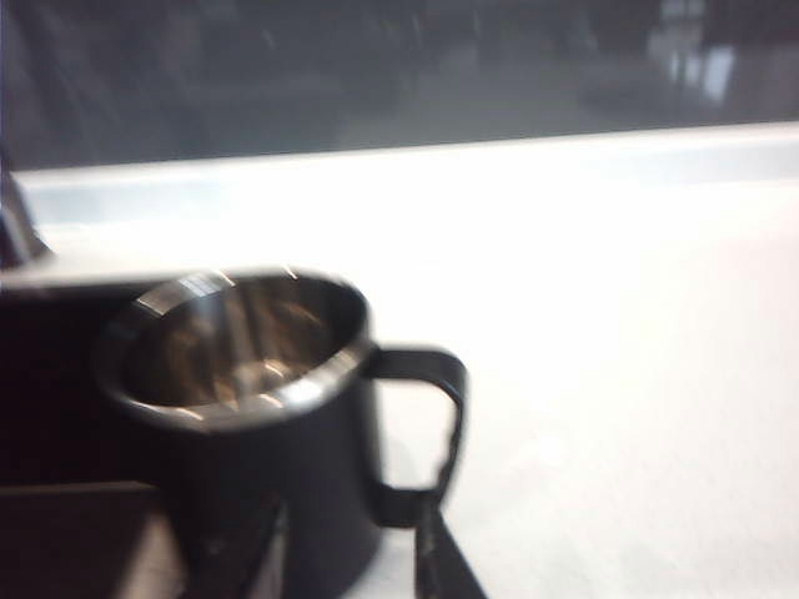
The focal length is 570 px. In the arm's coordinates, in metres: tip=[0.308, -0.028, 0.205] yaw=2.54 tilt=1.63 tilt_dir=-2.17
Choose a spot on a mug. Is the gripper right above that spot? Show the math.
Mug: pixel (250, 412)
Where the gripper would land: below the picture
Gap right in the picture ~ -0.037 m
Gap up in the picture ~ 0.057 m
Picture right, in the arm's axes = (cos(yaw), sin(yaw)) = (cos(2.54), sin(2.54)) = (-0.824, 0.566)
Picture up, in the arm's axes = (-sin(yaw), cos(yaw)) = (-0.566, -0.824)
Move = gap right * picture right + gap up * picture up = -0.037 * (-0.824, 0.566) + 0.057 * (-0.566, -0.824) = (-0.002, -0.068) m
Goal = tip + move = (0.308, -0.028) + (-0.002, -0.068) = (0.306, -0.096) m
Length of the move = sqrt((-0.002)**2 + (-0.068)**2) = 0.068 m
Lined up (within 0.02 m)? 0.068 >= 0.02, so no
